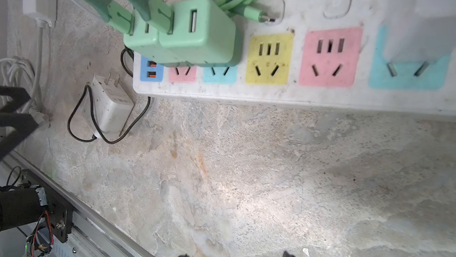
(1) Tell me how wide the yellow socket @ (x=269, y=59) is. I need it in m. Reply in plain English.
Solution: Just about 0.033 m.
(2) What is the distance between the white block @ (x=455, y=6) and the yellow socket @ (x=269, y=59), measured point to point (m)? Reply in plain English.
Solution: Looks like 0.098 m.
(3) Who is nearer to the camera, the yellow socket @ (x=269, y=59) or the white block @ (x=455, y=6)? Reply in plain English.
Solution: Looks like the white block.
